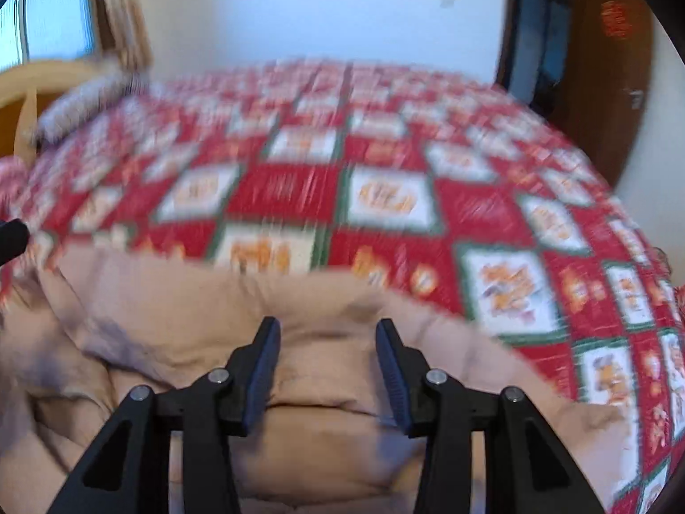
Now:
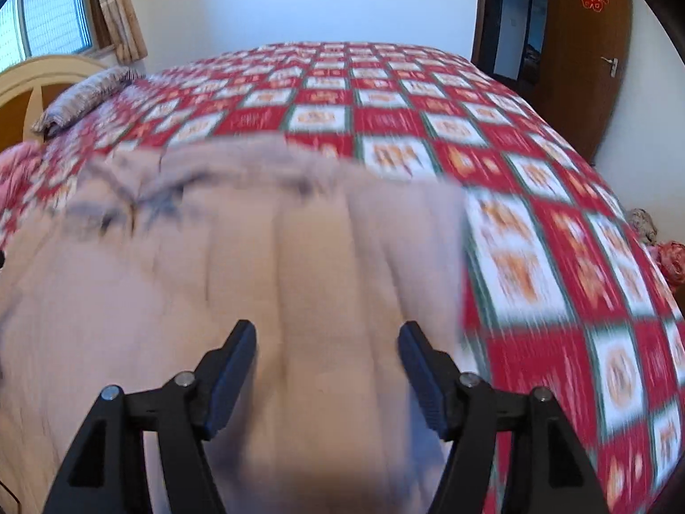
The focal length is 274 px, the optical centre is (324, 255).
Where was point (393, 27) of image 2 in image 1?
[416, 46]
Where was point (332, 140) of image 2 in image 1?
[425, 250]
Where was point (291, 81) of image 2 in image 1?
[330, 114]
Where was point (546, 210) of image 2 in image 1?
[638, 348]
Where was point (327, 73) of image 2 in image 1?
[373, 106]
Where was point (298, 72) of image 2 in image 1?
[335, 100]
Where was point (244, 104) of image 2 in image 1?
[271, 149]
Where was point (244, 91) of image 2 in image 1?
[267, 125]
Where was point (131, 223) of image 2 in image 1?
hidden
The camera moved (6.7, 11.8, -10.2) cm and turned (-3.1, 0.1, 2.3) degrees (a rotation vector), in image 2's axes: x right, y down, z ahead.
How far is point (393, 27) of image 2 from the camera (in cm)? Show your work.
In image 1: (416, 46)
Lens distortion: too large to triangulate
Depth by eye ~ 137.3 cm
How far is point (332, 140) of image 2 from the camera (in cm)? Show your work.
In image 1: (425, 250)
Lens distortion: too large to triangulate
Depth by eye ~ 30.2 cm
